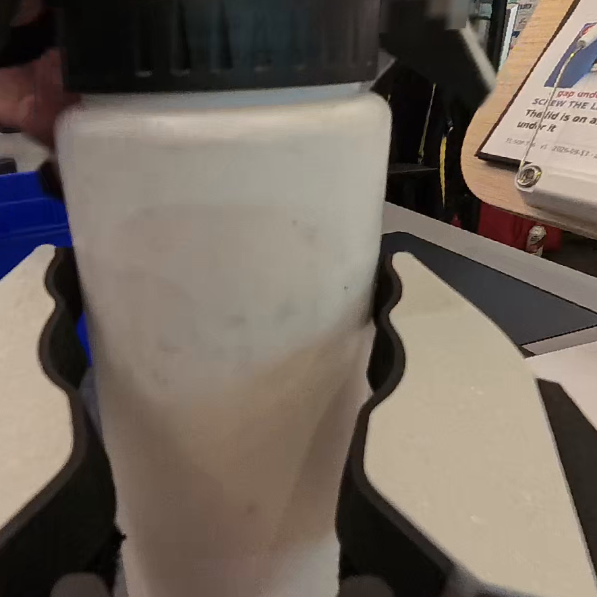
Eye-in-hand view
I'd like to know which is nearer the camera: the spot at x=141, y=160 or the spot at x=25, y=47. Answer in a sentence.
Answer: For the spot at x=141, y=160 versus the spot at x=25, y=47, closer to the camera is the spot at x=141, y=160.
Taking 2 in as the threshold, is the spot at x=523, y=388 beyond it from the camera?
Answer: Yes.
How much distance separates the camera from the spot at x=252, y=247? Answer in a sentence.
Answer: Seen from the camera, the spot at x=252, y=247 lies at a depth of 3.8 in.
I want the depth gap: how far behind the spot at x=38, y=493 is the spot at x=189, y=92? Answer in a sentence.
Answer: From the camera, the spot at x=189, y=92 is more distant than the spot at x=38, y=493 by 0.9 in.
